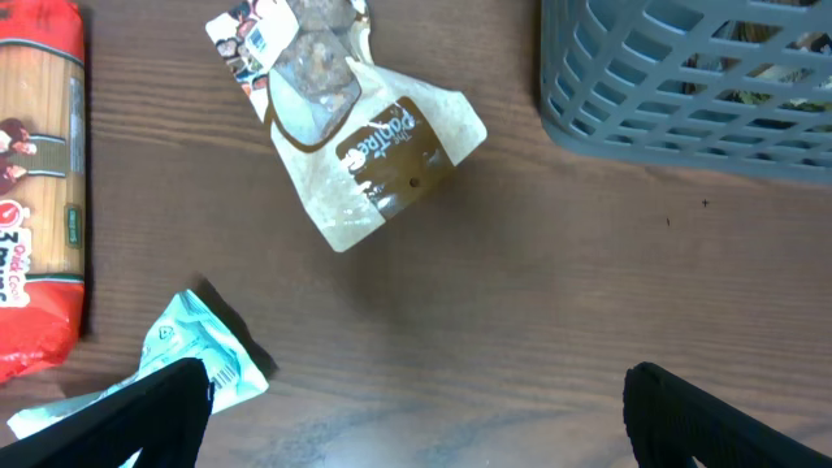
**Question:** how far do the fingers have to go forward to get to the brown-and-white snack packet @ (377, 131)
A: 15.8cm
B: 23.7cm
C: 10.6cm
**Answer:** B: 23.7cm

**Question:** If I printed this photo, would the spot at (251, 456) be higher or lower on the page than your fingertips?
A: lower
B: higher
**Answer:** A: lower

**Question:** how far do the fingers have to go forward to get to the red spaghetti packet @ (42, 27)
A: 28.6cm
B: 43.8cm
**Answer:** A: 28.6cm

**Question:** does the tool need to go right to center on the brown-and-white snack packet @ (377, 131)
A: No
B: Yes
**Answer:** A: No

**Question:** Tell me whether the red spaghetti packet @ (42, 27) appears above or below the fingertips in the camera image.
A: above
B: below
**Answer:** A: above

